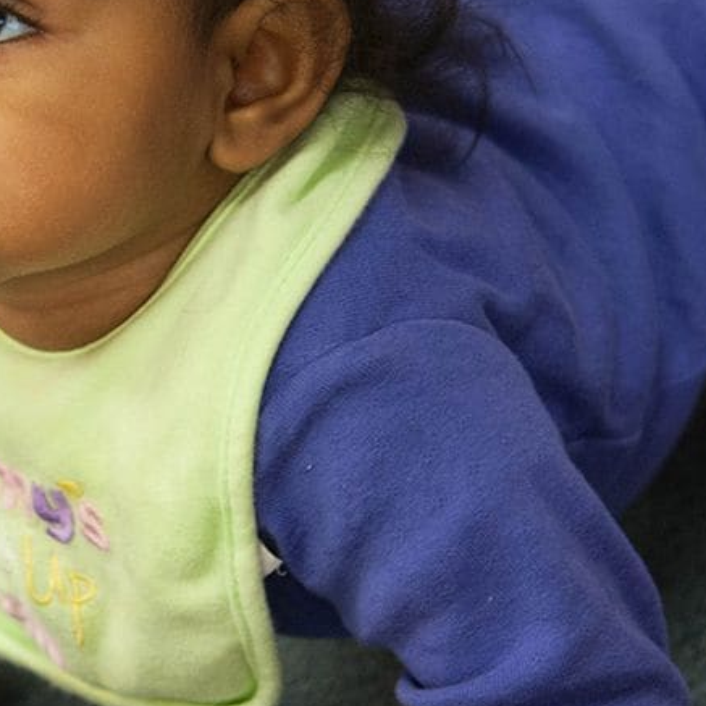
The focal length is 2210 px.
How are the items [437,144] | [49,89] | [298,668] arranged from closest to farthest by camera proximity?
[49,89] < [437,144] < [298,668]

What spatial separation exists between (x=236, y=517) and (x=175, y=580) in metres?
0.05

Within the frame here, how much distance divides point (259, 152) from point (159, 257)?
6 cm

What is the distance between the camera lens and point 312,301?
750 mm

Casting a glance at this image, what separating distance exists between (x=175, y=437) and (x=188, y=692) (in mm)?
129

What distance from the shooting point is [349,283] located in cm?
75

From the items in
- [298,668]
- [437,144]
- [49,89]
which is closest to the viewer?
[49,89]

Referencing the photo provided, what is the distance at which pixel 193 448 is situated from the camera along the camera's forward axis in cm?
77

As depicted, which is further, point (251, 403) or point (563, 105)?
point (563, 105)

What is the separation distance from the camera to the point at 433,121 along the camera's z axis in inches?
32.5

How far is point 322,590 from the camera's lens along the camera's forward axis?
782 mm

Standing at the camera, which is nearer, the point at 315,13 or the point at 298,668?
the point at 315,13

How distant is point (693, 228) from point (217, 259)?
23 centimetres

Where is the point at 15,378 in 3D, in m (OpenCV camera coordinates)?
(-0.12, 0.01, 0.82)

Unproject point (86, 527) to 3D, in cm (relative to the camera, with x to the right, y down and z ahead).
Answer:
(-10, 6, 83)

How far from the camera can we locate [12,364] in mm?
825

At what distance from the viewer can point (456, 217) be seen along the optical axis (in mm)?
789

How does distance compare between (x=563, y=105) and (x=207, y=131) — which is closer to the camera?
(x=207, y=131)

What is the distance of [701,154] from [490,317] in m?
0.18

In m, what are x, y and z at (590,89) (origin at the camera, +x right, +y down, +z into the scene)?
(0.10, -0.11, 0.90)

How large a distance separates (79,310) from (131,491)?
68 mm

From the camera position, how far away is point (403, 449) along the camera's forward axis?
2.40 ft

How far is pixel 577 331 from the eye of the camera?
83 cm
